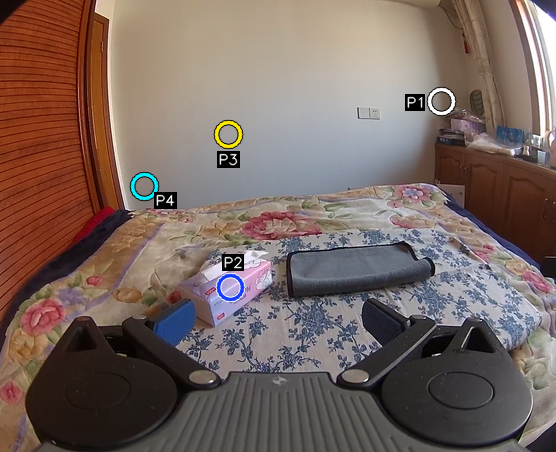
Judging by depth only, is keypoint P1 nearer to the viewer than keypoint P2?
No
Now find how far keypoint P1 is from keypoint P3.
~170 cm
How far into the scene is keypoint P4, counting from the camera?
~180 cm
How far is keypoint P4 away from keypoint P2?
~177 cm
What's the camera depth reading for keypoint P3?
~168 cm
